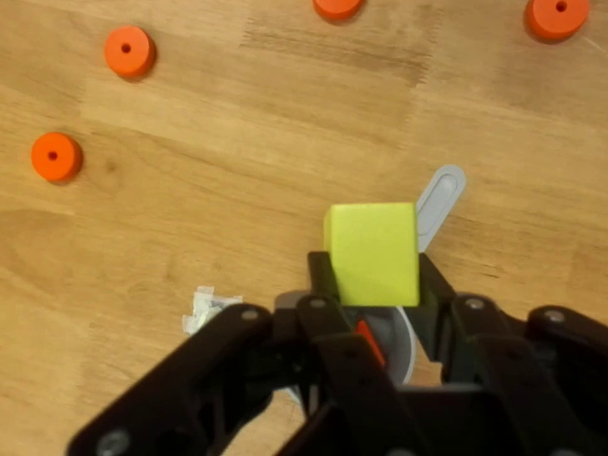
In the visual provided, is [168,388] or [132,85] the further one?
[132,85]

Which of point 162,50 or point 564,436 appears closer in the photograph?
point 564,436

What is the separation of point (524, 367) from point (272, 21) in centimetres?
30.9

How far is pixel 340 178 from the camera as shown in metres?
0.337

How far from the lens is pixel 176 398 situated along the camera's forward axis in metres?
0.089

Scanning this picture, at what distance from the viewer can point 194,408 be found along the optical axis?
0.089 metres

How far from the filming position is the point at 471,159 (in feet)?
1.084

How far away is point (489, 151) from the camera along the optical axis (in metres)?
0.329

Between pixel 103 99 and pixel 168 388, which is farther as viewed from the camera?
pixel 103 99

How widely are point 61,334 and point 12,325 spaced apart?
0.136ft

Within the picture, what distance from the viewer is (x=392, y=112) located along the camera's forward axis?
33.3 cm

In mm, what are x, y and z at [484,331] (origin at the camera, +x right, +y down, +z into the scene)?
(44, 25, 115)

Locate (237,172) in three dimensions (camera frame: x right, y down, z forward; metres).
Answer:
(-0.049, -0.041, 0.342)

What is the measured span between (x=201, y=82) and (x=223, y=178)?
0.073 meters

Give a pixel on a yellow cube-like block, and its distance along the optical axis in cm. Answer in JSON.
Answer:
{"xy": [375, 254], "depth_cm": 15.5}

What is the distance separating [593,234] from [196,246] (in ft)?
0.915

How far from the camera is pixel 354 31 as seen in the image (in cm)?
33.4

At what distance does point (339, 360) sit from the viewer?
0.314 feet
